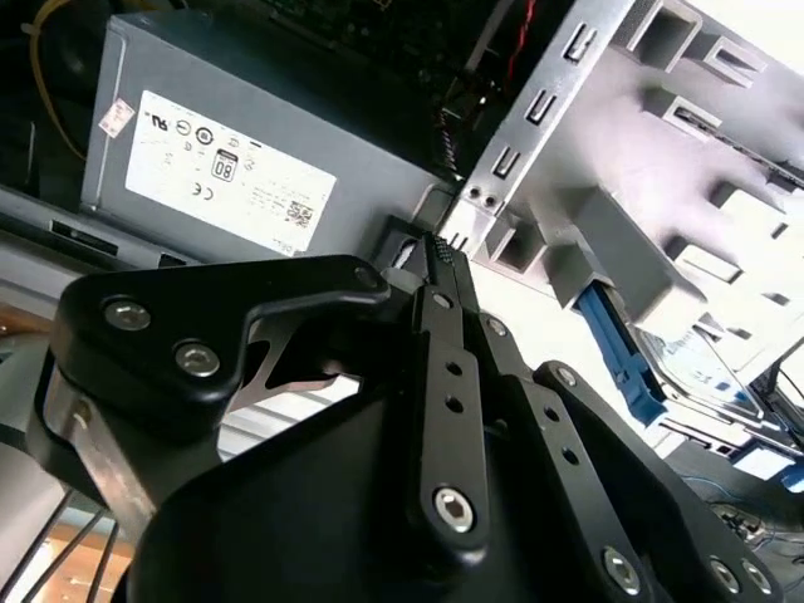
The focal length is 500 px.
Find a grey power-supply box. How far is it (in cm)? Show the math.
Pixel: (244, 143)
Edge pixels: (94, 120), (435, 173)
Size in pixels = √((435 − 94)² + (173 − 120)²) = 345 px
True size ≈ 13.3 cm
Distance = focal length × true size ÷ size in pixels = 500 × 13.3 ÷ 345 = 19.3 cm
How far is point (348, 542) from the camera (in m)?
0.061
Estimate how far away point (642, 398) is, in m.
0.264
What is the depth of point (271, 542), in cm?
5.7
